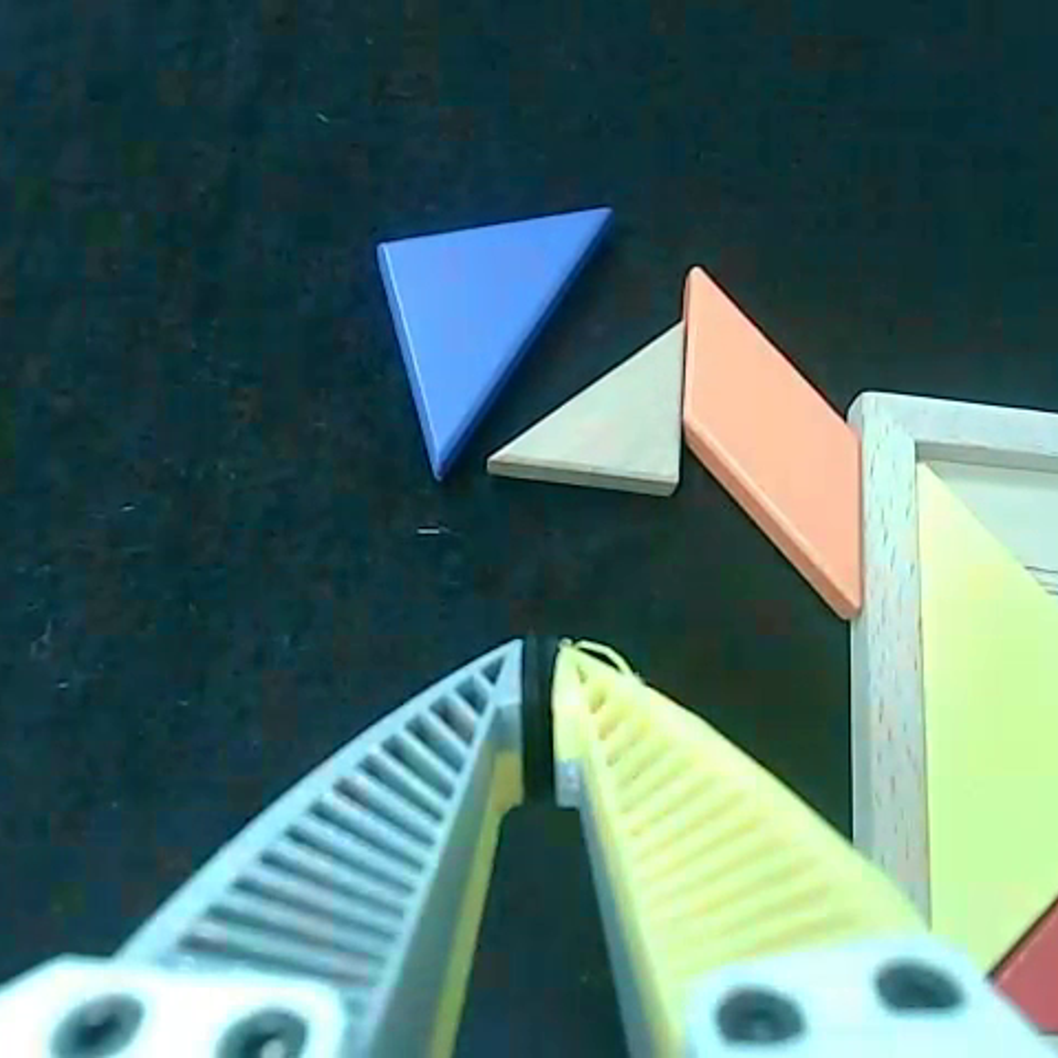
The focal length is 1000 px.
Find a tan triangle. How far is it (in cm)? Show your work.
Position in the image: (602, 439)
Opposite edges: (581, 393), (652, 494)
Apparent size = √((652 - 581)² + (494 - 393)²) = 123 px
Real size ≈ 2.3 cm
Distance = focal length · real size / apparent size = 1000 · 2.3 / 123 = 18.7 cm
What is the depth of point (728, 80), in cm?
22.4
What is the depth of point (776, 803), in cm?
10.1
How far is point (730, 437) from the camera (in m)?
0.188
